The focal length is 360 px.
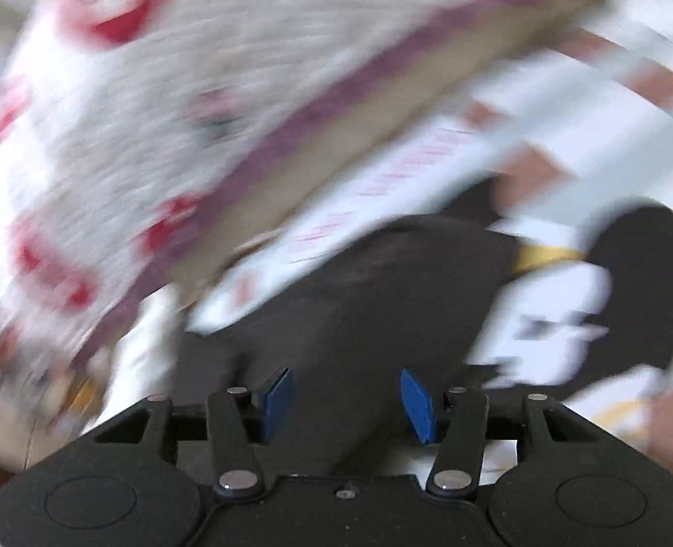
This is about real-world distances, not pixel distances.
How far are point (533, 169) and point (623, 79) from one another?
16.3 centimetres

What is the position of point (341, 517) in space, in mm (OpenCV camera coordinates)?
(1, 38, 47)

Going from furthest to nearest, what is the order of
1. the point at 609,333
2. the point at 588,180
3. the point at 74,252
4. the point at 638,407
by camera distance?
the point at 74,252 > the point at 588,180 > the point at 609,333 > the point at 638,407

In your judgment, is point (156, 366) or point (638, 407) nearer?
point (638, 407)

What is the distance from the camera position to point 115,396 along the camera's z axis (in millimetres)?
508

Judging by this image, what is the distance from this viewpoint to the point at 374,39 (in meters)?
0.39

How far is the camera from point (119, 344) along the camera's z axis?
61.1 centimetres

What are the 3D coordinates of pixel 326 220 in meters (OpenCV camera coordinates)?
(-0.014, -0.070, 0.471)

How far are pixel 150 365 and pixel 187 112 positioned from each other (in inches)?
15.98

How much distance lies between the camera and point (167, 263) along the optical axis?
58.4 cm

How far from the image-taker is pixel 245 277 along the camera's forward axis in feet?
1.80

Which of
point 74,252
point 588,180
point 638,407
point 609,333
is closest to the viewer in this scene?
point 638,407

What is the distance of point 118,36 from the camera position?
1.103ft

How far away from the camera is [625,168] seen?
0.688 feet

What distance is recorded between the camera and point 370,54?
40.3 centimetres

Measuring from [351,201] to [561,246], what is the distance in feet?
0.91

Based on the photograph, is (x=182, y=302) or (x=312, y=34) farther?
(x=182, y=302)

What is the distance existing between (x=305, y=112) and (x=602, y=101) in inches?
14.17

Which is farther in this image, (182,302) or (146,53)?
(182,302)

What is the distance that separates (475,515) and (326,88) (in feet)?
1.57

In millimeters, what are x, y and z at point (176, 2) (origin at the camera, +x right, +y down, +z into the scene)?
(-199, -339, 325)

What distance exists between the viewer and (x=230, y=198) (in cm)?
52.8

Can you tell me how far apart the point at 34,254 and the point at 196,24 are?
53.6 centimetres
